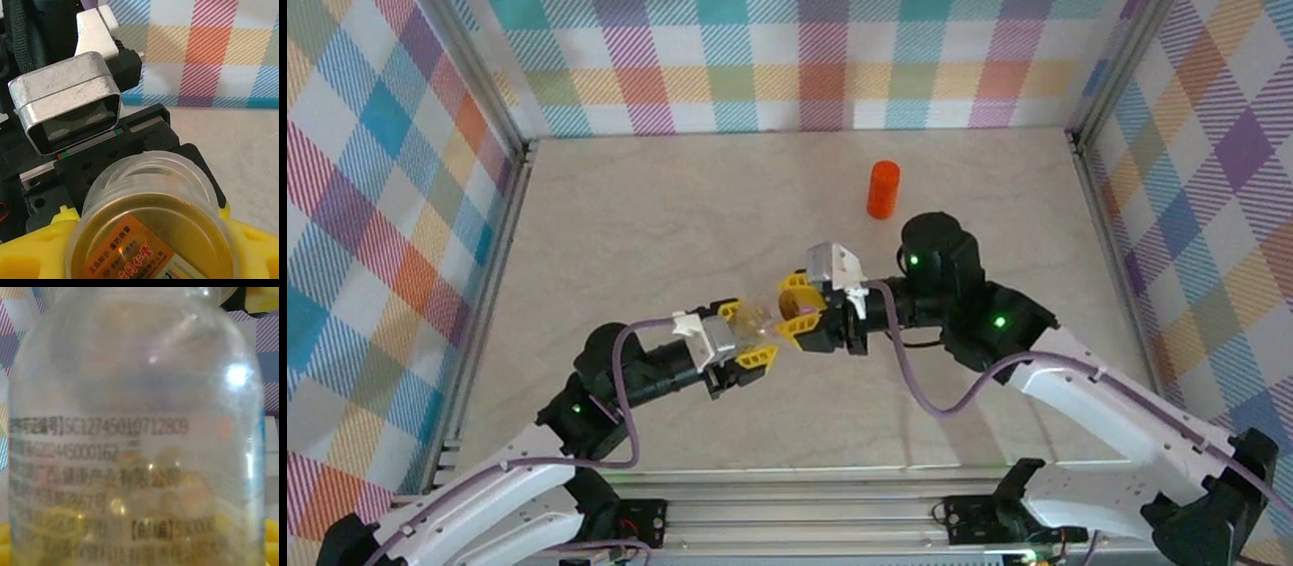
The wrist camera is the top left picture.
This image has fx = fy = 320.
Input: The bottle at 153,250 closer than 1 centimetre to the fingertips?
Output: no
